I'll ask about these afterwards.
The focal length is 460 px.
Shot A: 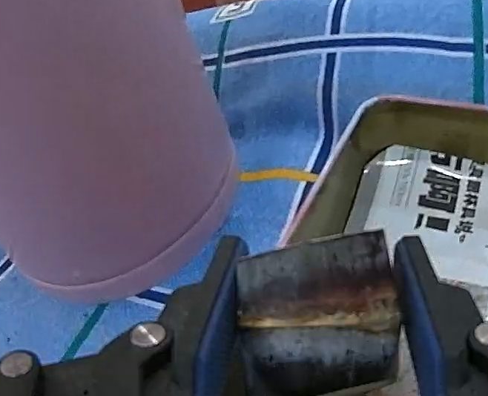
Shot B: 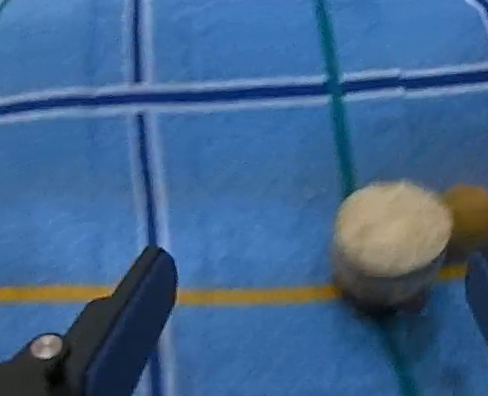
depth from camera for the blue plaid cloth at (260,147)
6.9 inches.
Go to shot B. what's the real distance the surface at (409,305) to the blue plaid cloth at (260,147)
3.2 inches.
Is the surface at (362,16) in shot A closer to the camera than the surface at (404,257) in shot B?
No.
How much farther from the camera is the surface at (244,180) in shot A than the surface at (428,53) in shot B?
2.6 inches.
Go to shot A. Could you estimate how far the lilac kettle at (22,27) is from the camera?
4.9 inches.
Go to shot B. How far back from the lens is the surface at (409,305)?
5.5 inches.
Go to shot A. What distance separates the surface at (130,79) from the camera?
6.2 inches.
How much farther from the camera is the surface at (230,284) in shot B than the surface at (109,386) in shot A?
3.6 inches.
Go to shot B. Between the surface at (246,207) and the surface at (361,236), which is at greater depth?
The surface at (246,207).
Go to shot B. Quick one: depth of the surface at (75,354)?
3.1 inches.
